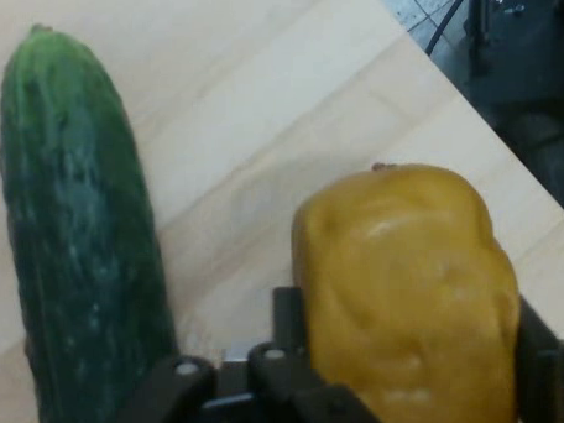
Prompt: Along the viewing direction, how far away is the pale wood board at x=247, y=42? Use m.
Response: Roughly 0.228 m.

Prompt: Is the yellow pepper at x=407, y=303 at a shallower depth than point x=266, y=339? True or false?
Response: True.

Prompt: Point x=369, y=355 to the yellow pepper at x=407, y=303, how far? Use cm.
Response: Roughly 1.4 cm.

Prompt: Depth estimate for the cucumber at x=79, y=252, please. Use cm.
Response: Roughly 18.6 cm.

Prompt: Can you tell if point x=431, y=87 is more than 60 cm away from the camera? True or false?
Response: False.

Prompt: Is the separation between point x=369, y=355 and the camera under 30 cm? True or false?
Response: True.

